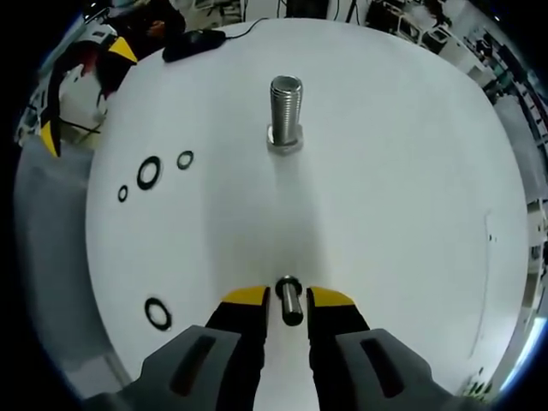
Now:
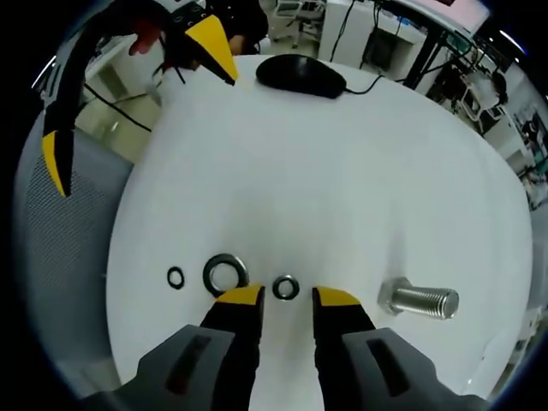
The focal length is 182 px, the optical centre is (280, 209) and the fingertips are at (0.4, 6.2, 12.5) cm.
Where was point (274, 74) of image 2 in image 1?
[174, 51]
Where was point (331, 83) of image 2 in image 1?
[215, 38]
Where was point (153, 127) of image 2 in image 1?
[102, 129]
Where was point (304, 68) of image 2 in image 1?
[195, 38]
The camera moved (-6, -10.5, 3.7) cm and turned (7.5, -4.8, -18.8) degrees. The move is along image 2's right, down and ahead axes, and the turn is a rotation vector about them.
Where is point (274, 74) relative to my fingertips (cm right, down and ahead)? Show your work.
Match in image 1: (174, 51)
Lens distortion: too large to triangulate
Estimated depth ≈ 17.0 cm
Right of the camera ≈ -0.7 cm
Down from the camera ≈ -15.7 cm
From the fingertips = (right, down, depth) - fingertips = (-0.7, -15.7, 17.0) - (0.4, 6.2, 12.5) = (-1.1, -21.9, 4.5) cm
Between the fingers? no
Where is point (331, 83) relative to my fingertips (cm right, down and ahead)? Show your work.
Match in image 1: (215, 38)
Lens distortion: too large to triangulate
Estimated depth ≈ 16.9 cm
Right of the camera ≈ 5.9 cm
Down from the camera ≈ -14.7 cm
From the fingertips = (right, down, depth) - fingertips = (5.9, -14.7, 16.9) - (0.4, 6.2, 12.5) = (5.5, -20.9, 4.4) cm
Between the fingers? no
